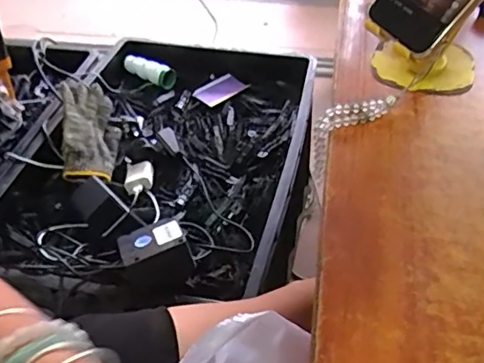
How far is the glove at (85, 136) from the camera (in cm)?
84.7
